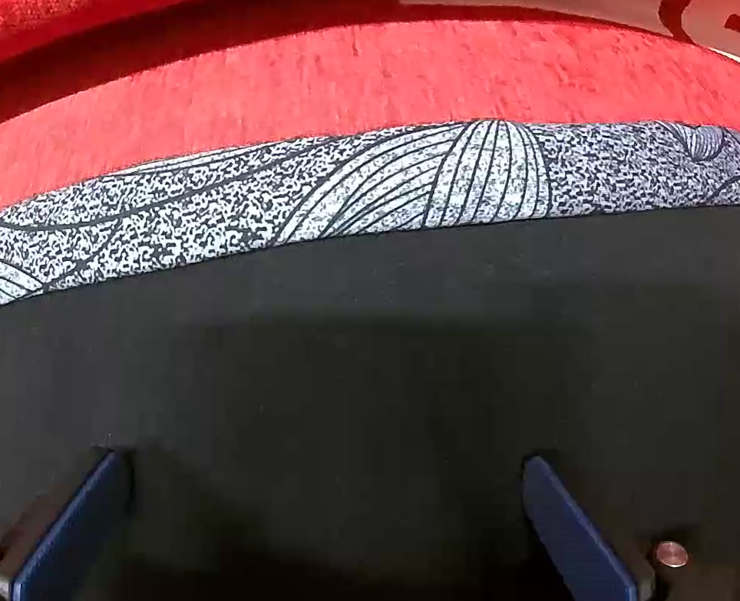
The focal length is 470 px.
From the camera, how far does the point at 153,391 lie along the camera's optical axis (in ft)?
0.351

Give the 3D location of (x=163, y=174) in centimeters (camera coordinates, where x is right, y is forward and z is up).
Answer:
(-5.3, 11.2, 3.3)

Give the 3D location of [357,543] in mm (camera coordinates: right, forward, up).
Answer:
(-2, 97, -55)

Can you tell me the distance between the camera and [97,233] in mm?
108

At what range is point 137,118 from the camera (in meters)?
0.154

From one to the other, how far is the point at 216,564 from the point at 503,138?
0.423ft

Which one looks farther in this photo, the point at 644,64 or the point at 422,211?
the point at 644,64

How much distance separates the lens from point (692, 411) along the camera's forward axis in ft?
0.343

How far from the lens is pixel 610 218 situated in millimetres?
122

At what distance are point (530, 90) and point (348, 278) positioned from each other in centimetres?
11.0

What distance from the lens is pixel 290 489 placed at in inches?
3.97

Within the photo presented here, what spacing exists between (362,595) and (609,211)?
11.8 cm

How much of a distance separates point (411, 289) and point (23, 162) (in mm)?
163

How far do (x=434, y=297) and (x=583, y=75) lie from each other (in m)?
0.130

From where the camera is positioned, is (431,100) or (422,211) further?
(431,100)

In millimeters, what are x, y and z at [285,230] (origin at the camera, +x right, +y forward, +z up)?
(-20, 113, 17)

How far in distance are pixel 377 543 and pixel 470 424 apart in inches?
1.38

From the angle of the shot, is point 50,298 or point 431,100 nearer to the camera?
point 50,298

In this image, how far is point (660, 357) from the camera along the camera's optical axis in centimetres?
11.0

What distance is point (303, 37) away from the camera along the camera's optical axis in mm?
169

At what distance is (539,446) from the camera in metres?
0.104
